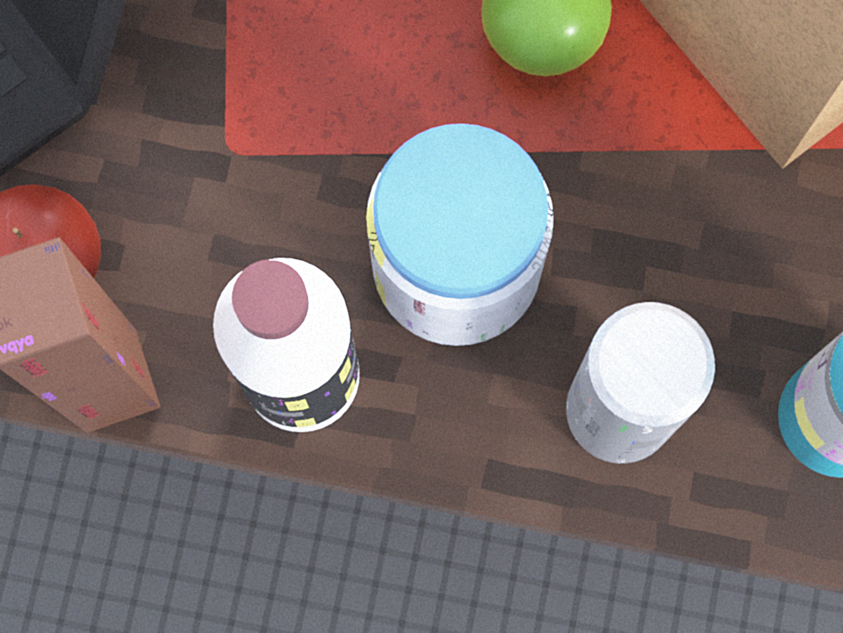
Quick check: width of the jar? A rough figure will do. That'd be about 82 millimetres.
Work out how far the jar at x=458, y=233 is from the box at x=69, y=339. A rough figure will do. About 182 millimetres.
